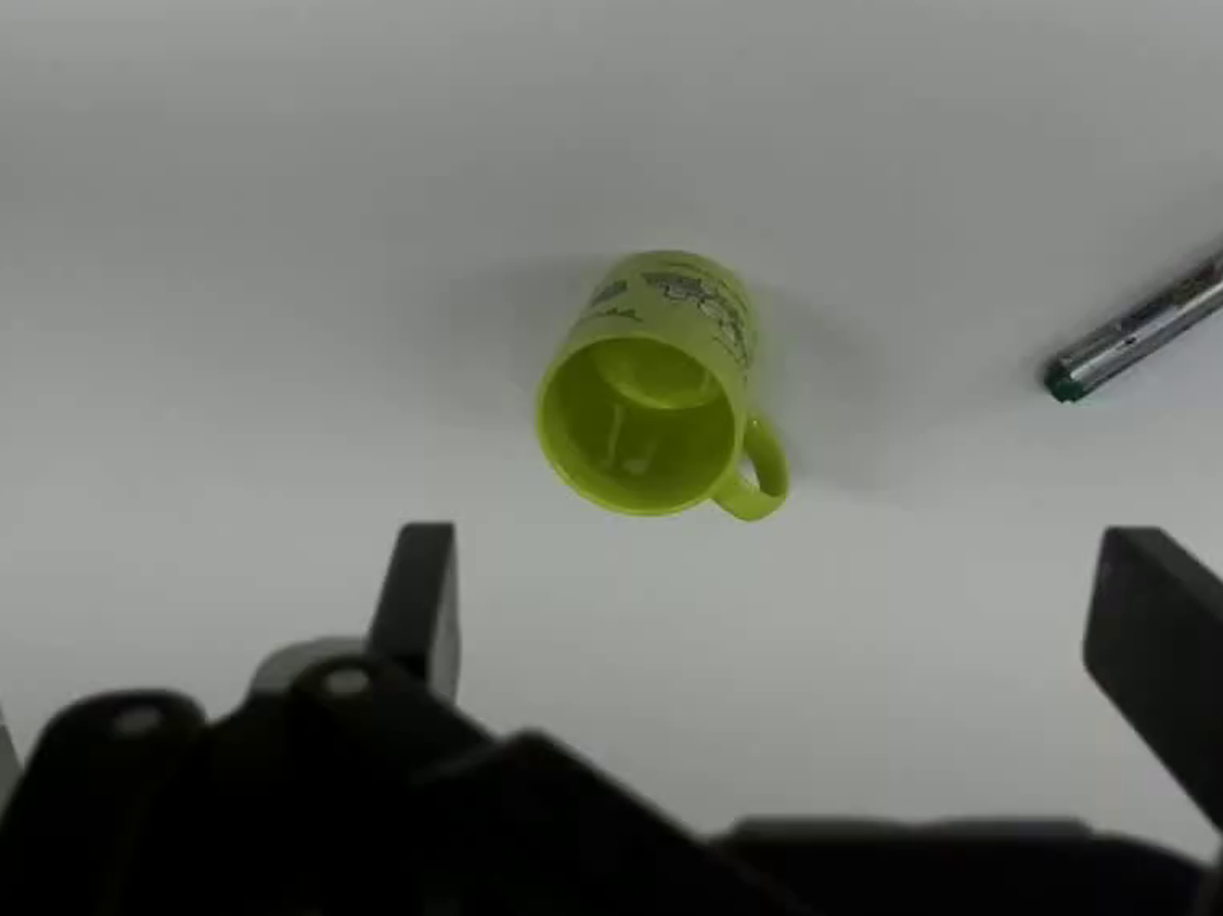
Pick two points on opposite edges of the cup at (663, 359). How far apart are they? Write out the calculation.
Physical size ≈ 12.0 cm
Edge pixels: (663, 252), (663, 513)
Apparent size = 513 − 252 = 261 px
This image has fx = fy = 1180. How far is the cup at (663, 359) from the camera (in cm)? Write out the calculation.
Distance from the camera = focal length × physical size / apparent size = 1180 × 12.0 / 261 = 54.3 cm
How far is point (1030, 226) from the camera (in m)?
0.508
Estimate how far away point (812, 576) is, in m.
0.623
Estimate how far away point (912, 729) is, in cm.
66.0
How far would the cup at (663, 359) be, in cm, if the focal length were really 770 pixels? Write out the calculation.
Distance from the camera = focal length × physical size / apparent size = 770 × 12.0 / 261 = 35.4 cm
